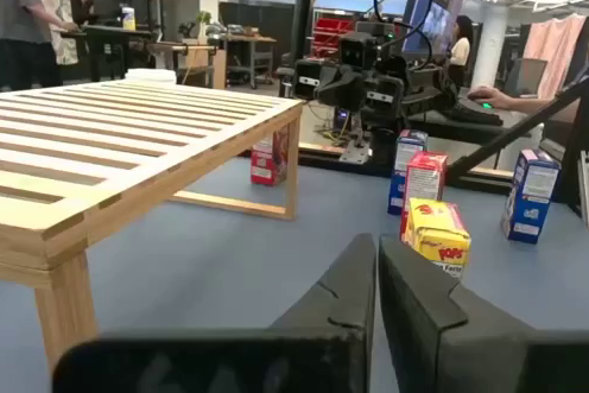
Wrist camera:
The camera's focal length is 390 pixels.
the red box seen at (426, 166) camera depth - 443 millimeters.
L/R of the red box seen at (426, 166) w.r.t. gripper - Right.
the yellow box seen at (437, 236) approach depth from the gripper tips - 151 millimeters.
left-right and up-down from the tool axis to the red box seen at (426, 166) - Right by 87 millimeters; down by 78 millimeters.
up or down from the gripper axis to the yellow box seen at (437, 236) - Down.
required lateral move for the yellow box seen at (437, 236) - Right.
